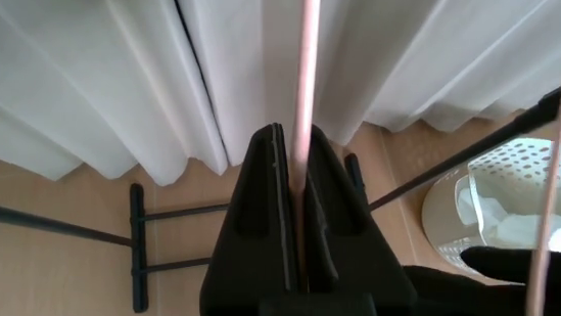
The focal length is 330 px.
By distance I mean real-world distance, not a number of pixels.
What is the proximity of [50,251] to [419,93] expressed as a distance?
48.77 inches

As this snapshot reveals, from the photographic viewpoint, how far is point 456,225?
0.916 metres

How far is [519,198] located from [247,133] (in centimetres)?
90.7

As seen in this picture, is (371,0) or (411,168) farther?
(411,168)

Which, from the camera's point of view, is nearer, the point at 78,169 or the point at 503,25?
the point at 503,25

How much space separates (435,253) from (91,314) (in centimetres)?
110.1

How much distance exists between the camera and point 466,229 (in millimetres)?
866

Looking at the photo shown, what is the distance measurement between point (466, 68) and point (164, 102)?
0.715 m

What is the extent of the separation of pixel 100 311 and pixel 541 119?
1.156 meters

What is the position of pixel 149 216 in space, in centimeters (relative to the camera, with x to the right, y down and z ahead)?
(-43.4, 19.3, 108.8)

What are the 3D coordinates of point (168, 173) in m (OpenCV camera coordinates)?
(-0.362, 0.049, 1.059)

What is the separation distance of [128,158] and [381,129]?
2.940 ft

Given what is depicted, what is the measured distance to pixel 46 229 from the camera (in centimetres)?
56.4

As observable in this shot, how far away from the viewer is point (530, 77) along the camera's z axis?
951 millimetres

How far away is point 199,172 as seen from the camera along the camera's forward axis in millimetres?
1167

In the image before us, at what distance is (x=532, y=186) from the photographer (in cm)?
107.2

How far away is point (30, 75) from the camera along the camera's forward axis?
562 millimetres

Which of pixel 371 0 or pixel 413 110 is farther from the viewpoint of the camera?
pixel 413 110

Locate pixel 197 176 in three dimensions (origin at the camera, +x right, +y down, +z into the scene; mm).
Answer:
(-291, 64, 1162)

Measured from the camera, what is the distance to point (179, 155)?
1.041 meters

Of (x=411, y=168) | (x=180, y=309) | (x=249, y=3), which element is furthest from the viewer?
(x=411, y=168)

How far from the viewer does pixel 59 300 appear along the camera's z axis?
99.3 cm

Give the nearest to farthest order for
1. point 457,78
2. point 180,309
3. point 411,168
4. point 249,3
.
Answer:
1. point 249,3
2. point 457,78
3. point 180,309
4. point 411,168
